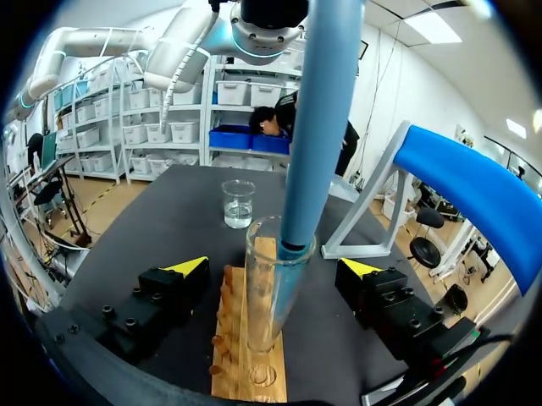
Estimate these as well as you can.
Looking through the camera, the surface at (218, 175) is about 0.57 m away.
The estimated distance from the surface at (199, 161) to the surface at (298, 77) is 1.44 m.
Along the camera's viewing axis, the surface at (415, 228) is 1.82 m out.
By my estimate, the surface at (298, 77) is 1.57 m from the camera.
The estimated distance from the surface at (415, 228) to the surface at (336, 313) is 2.42 m.
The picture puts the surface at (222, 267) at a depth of 0.27 m.
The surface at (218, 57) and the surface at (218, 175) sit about 1.49 m from each other.
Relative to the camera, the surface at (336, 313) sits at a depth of 0.21 m.
